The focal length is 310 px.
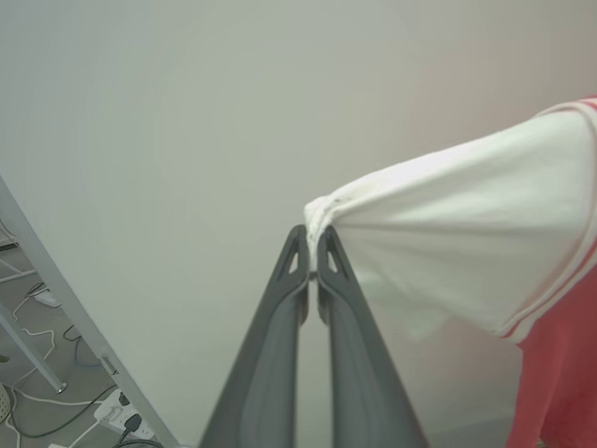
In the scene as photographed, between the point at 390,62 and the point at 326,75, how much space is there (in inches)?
1.94

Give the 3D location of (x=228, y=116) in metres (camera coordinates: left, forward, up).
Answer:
(0.057, 0.244, 0.087)

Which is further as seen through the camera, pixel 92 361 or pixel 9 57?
pixel 92 361

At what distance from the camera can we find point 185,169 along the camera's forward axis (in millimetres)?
264

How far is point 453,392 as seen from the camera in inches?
15.12

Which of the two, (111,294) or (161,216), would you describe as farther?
(111,294)

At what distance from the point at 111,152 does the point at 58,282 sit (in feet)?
0.556

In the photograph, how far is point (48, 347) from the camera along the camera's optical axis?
1.153 meters

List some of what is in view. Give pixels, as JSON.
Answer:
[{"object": "garment", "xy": [493, 261]}]

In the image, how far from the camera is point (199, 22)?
21.4 cm

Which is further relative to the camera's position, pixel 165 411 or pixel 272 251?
pixel 165 411

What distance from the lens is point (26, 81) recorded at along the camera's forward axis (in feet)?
0.753

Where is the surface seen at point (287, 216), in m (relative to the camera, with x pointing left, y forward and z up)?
(0.010, 0.283, 0.007)

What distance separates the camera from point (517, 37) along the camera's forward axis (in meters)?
0.217

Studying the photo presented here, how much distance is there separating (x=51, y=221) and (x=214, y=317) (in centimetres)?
18.7

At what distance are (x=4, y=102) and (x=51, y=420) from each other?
102.0cm

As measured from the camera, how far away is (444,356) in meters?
0.360

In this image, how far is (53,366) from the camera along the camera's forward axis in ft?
3.468
